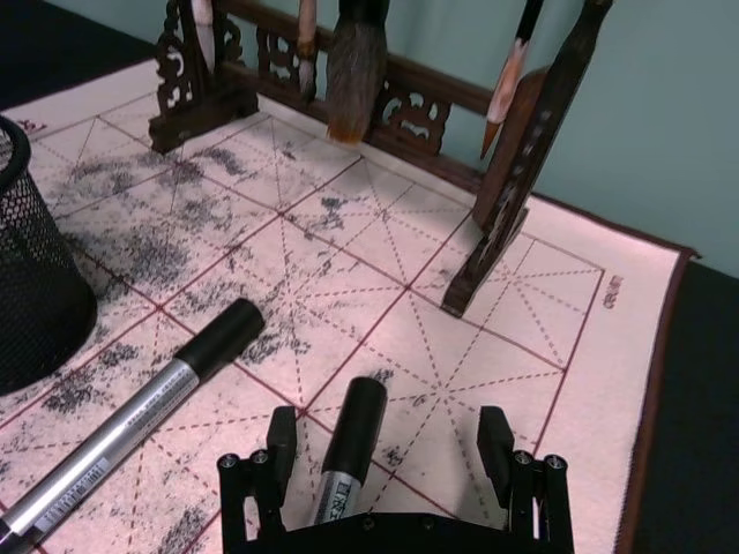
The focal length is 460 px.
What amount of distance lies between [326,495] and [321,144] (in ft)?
0.911

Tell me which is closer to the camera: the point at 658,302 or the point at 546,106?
the point at 546,106

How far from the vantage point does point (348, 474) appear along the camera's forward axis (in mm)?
180

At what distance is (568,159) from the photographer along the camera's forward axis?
1.105 feet

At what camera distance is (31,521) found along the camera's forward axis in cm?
16.1

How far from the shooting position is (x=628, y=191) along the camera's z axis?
1.074ft

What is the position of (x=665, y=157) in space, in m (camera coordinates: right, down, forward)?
(0.201, -0.081, 0.303)

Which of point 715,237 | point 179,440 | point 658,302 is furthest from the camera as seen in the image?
point 715,237

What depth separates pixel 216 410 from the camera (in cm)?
20.9

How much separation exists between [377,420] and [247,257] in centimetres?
13.1

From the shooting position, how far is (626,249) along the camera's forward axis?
31.8 cm

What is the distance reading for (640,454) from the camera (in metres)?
0.211

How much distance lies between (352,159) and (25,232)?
9.19 inches

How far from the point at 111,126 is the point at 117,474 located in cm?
28.2

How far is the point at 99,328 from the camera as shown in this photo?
0.759ft

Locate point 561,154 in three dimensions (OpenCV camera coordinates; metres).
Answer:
(0.145, -0.092, 0.337)

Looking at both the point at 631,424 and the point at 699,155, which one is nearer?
the point at 631,424

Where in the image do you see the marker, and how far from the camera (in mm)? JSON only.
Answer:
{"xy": [121, 433], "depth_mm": 185}
